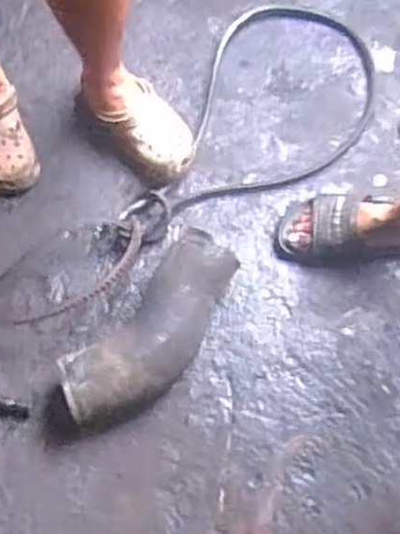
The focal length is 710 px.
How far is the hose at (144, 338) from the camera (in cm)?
115.4
